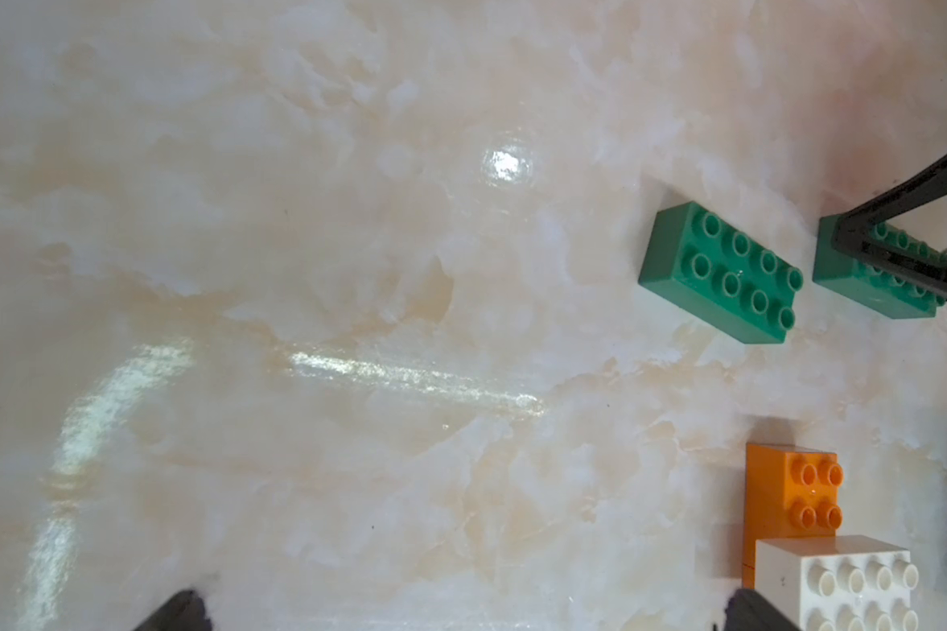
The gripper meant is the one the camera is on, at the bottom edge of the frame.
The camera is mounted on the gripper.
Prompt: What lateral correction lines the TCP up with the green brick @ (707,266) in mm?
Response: 91 mm to the right

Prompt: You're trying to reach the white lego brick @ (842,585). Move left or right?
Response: Right

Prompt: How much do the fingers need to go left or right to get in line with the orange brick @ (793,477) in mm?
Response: 133 mm to the right

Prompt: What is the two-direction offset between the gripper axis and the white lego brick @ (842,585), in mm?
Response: 137 mm to the right / 87 mm down

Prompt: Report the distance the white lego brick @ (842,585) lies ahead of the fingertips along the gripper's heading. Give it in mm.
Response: 72 mm

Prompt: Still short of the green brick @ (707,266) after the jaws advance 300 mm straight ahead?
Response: No

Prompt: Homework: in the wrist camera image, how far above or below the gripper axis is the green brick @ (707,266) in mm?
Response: 8 mm up

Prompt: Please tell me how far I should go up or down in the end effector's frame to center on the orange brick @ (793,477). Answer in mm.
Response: 70 mm down

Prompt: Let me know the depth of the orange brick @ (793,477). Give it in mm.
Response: 222 mm

